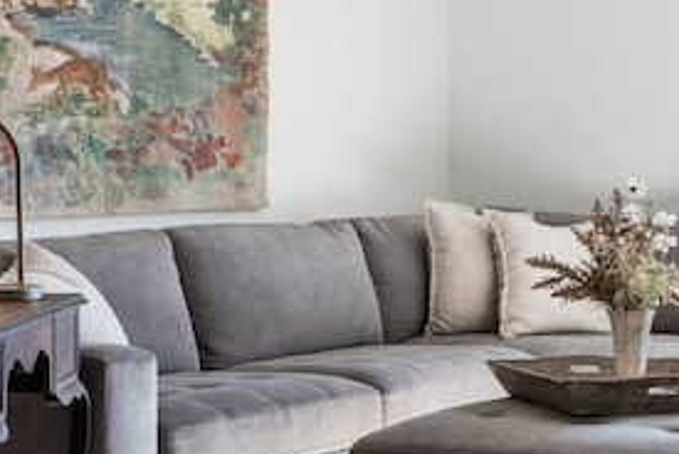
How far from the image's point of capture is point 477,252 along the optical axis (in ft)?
21.8

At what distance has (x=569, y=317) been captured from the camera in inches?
254

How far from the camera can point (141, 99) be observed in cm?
607

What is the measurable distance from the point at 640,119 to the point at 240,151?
5.28 ft

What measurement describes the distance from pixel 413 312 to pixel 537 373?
200cm

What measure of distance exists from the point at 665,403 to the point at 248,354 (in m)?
1.67

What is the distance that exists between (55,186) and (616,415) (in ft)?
6.60

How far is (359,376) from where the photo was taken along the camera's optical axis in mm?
5537

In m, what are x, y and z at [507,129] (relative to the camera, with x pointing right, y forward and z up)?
(0.65, 7.49, 0.38)

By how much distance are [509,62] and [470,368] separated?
1.98 metres

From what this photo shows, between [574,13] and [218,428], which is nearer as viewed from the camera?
[218,428]

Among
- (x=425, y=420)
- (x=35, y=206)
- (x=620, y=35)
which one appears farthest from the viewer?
(x=620, y=35)

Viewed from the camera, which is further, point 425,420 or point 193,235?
point 193,235

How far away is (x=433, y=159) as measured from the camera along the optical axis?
757cm

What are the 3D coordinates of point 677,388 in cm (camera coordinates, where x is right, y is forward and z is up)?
(79, 451, -38)

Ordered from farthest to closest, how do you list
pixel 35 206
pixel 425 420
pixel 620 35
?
pixel 620 35 > pixel 35 206 > pixel 425 420

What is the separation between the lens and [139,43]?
6.07 m

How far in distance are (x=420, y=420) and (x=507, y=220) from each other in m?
2.20

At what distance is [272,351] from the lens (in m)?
5.94

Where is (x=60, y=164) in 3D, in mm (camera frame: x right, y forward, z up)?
(-828, 5774, 187)

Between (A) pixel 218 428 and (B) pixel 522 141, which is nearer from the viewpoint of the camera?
(A) pixel 218 428

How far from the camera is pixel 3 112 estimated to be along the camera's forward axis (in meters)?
5.59

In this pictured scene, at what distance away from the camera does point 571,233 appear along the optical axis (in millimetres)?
6661
